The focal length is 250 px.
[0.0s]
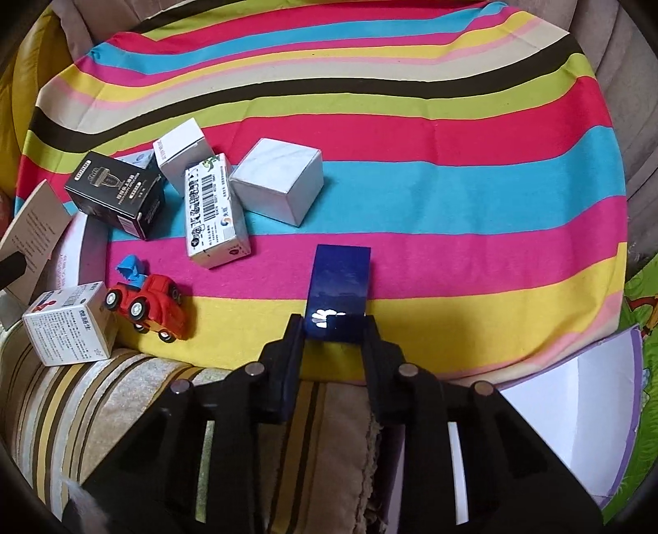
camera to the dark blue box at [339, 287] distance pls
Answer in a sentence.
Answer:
The dark blue box at [339, 287] lies at roughly 4.7 inches from the camera.
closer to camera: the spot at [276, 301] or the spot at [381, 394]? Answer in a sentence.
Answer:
Between the spot at [276, 301] and the spot at [381, 394], the one that comes first in depth is the spot at [381, 394].
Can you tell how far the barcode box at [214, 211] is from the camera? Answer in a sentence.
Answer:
In camera coordinates, the barcode box at [214, 211] has a depth of 5.4 inches.
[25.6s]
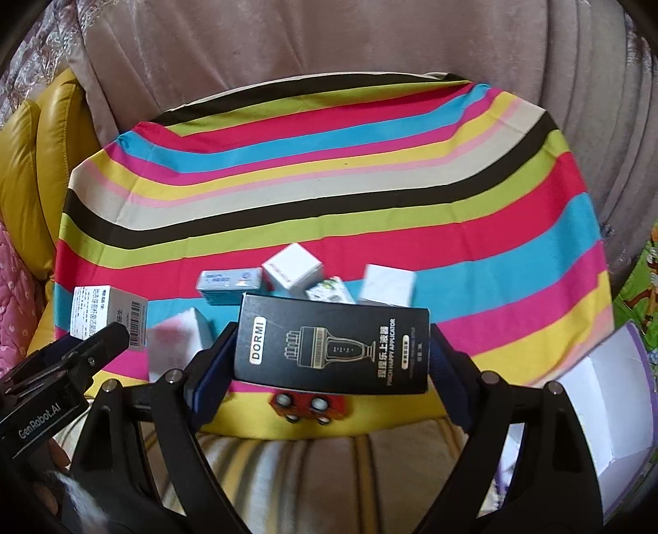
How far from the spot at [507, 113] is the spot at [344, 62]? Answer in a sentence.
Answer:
The vector from the spot at [344, 62] to the spot at [507, 113] has a length of 14.5 inches.
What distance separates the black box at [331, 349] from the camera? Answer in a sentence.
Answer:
The estimated depth of the black box at [331, 349] from the camera is 3.7 inches.
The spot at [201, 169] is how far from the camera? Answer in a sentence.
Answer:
Looking through the camera, the spot at [201, 169] is about 19.1 inches away.
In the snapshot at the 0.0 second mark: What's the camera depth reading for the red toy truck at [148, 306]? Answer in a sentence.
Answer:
The picture puts the red toy truck at [148, 306] at a depth of 4.2 inches.
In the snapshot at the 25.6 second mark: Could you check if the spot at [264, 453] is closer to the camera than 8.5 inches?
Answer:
yes
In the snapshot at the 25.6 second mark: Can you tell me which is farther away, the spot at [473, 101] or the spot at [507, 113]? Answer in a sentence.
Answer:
Between the spot at [507, 113] and the spot at [473, 101], the one that lies farther from the camera is the spot at [473, 101].
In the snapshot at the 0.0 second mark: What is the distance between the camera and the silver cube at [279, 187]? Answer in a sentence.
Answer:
The z-distance from the camera to the silver cube at [279, 187] is 5.2 inches.
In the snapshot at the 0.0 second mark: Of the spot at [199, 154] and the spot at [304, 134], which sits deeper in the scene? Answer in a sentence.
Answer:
Given the spot at [199, 154] and the spot at [304, 134], the farther one from the lens is the spot at [304, 134].
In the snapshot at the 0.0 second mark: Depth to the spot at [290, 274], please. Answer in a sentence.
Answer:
Relative to the camera, the spot at [290, 274] sits at a depth of 5.8 inches.
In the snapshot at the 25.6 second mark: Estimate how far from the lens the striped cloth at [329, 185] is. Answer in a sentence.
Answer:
The z-distance from the camera to the striped cloth at [329, 185] is 15.3 inches.
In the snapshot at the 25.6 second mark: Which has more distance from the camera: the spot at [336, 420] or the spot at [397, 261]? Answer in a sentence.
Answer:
Between the spot at [397, 261] and the spot at [336, 420], the one lying at greater depth is the spot at [397, 261].
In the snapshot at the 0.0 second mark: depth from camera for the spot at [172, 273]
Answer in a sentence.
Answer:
The range from the camera to the spot at [172, 273] is 5.9 inches.
